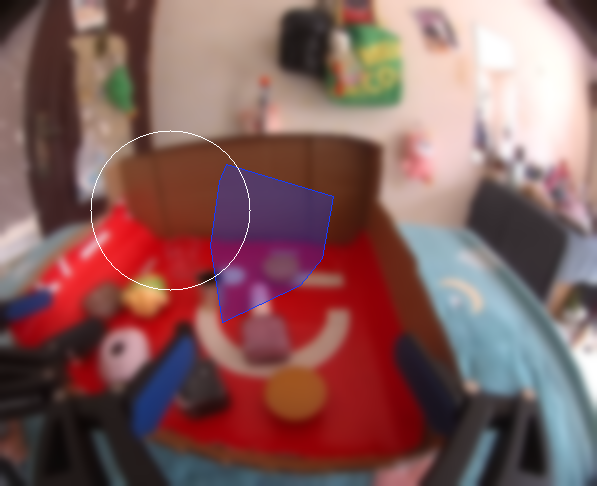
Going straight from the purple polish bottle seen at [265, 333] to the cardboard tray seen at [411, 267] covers 11 cm.
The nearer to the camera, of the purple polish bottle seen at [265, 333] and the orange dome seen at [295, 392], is the orange dome.
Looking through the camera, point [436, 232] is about 38 cm away.
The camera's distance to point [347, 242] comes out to 31 cm.
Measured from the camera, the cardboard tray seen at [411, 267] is 14 cm away.
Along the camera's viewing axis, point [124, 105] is 77 cm out.
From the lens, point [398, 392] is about 13 cm away.
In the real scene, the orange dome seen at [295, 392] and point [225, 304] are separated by 11 cm, point to point.
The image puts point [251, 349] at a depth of 15 cm.
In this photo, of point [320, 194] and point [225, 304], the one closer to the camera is point [225, 304].
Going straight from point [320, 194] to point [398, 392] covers 22 cm.
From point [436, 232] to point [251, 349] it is 37 cm.
